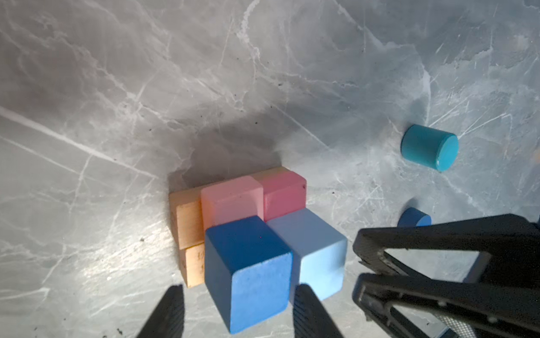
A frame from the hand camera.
Input: Can you tell how far the teal cylinder seen at <427, 146> is from the camera?
Output: 24.3 cm
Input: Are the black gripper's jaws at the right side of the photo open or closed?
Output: Open
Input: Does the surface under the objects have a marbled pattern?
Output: Yes, the grey surface has pale, marble-like veins running across it.
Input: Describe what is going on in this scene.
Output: Several colored blocks, including blue, light blue, pink and wooden-toned ones, are grouped together on a grey marbled surface. A teal cylinder and a small blue piece sit off to the right. Black gripper parts reach into view from the right and bottom edges.
Input: I'm trying to tell which is farther from the camera, the spot at pixel <347, 131> or the dark-blue cube seen at <248, 268>.
Output: The spot at pixel <347, 131>
Input: Is the spot at pixel <375, 292> in excess of 10 cm from the lens?
Output: Yep
Input: From the viewpoint of this shot, is the spot at pixel <471, 165> under 26 cm away?
Output: Nope
